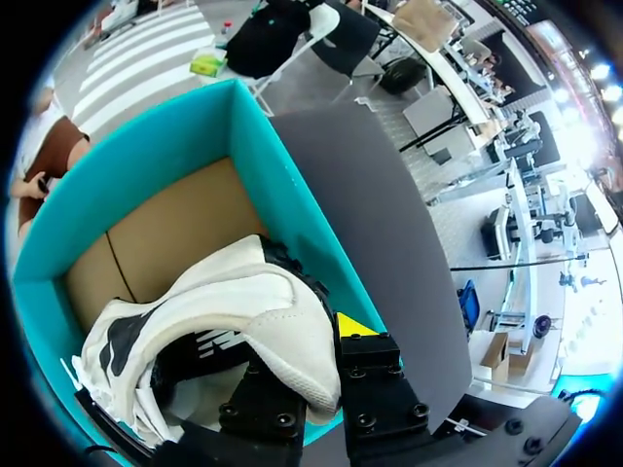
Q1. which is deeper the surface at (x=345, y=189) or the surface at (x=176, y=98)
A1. That's the surface at (x=345, y=189).

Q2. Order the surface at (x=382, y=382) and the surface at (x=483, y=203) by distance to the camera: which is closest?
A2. Pretty sure it's the surface at (x=382, y=382).

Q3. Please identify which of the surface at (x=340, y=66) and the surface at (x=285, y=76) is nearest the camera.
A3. The surface at (x=340, y=66), by the look of it.

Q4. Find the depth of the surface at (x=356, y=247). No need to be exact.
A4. 32 centimetres or so.

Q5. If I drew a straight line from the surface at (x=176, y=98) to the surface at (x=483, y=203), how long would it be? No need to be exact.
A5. Around 309 centimetres.

